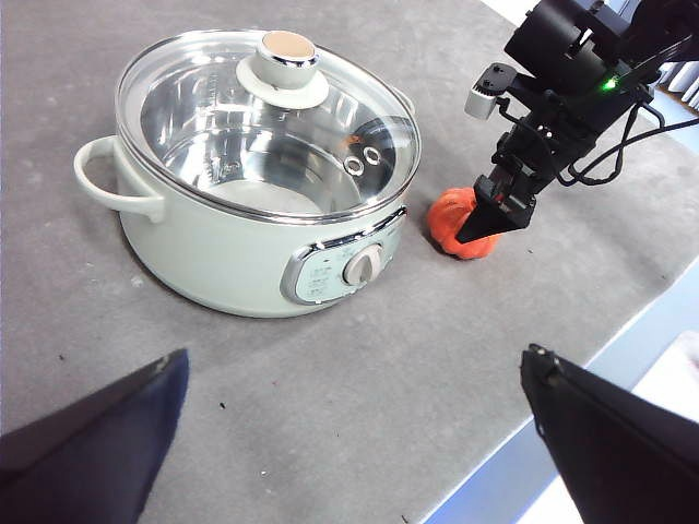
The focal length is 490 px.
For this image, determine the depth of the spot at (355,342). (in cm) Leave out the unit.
44.4
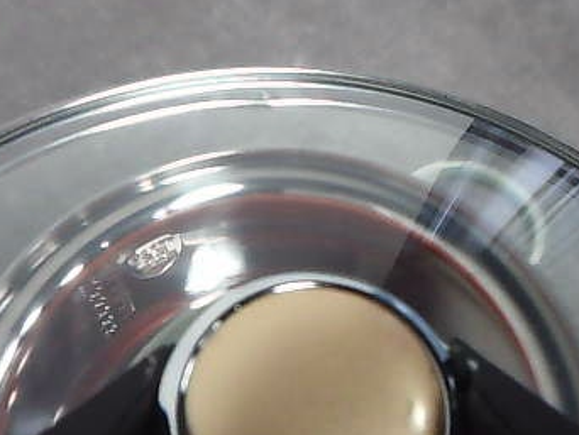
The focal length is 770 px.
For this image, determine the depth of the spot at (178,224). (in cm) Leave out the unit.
19.7
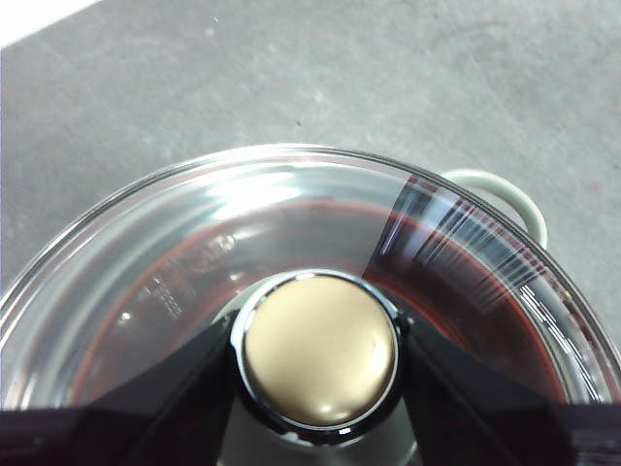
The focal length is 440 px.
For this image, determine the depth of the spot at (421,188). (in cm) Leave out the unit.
22.4
